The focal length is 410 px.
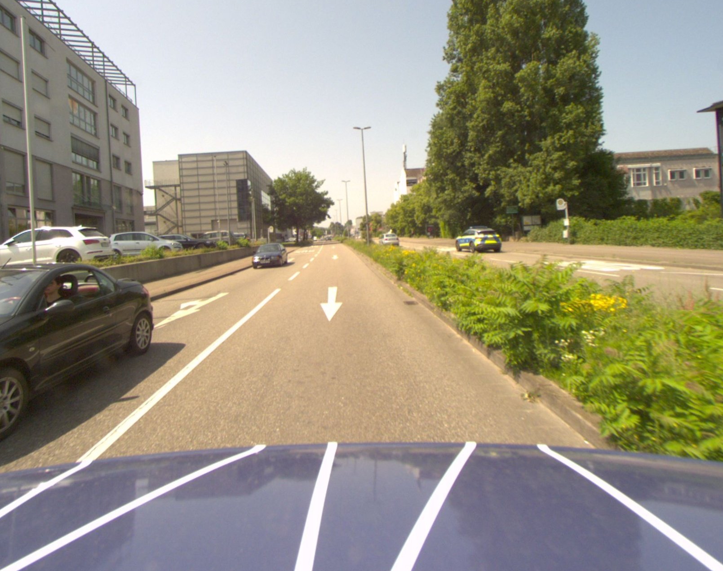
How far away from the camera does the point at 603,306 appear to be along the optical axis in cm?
598

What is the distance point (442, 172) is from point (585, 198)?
12198 millimetres

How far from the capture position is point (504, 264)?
62.1 feet

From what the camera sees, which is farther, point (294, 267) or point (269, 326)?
point (294, 267)

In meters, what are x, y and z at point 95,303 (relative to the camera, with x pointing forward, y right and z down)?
(4.91, -3.32, 0.21)

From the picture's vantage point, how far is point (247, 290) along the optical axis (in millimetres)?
13497

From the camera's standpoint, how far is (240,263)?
91.2 ft

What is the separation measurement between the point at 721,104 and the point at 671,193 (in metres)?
34.3

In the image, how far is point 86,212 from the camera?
30.6 meters

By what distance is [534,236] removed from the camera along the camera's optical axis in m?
34.2

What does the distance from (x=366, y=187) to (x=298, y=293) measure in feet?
74.8

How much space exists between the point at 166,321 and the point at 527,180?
106ft

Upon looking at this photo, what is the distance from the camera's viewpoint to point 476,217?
41257mm

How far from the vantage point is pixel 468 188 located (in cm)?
3791

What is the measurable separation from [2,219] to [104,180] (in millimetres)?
14134

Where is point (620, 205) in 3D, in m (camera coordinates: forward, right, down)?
(42.52, 25.86, -8.21)

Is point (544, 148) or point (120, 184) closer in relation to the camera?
point (544, 148)

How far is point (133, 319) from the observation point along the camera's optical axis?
5.37 metres

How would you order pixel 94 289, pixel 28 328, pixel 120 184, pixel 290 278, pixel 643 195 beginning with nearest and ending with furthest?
pixel 28 328 → pixel 94 289 → pixel 290 278 → pixel 120 184 → pixel 643 195

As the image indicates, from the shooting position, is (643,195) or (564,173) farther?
(643,195)

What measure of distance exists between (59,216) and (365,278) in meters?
24.9

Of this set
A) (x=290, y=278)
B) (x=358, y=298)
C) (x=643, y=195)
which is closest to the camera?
(x=358, y=298)

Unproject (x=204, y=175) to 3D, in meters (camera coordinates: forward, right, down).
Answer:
(61.54, -25.11, -17.38)
